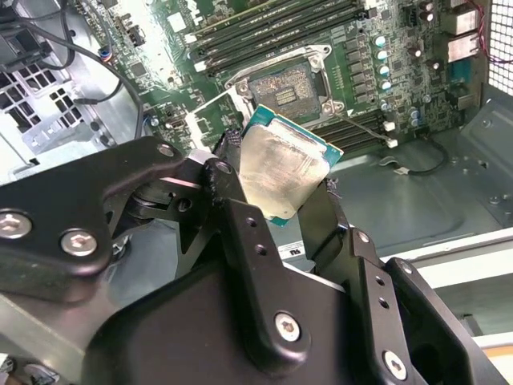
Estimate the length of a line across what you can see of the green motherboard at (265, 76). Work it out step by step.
Real size ≈ 31.6 cm
Edge pixels: (126, 76), (469, 76)
Apparent size = 469 - 126 = 343 px
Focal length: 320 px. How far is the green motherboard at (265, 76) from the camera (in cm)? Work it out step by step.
Depth = focal length × real size / apparent size = 320 × 31.6 / 343 = 29.5 cm
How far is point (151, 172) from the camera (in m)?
0.094
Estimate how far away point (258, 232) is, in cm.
8.5
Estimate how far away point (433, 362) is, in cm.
8.8
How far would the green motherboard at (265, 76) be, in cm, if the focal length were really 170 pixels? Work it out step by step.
Depth = focal length × real size / apparent size = 170 × 31.6 / 343 = 15.7 cm
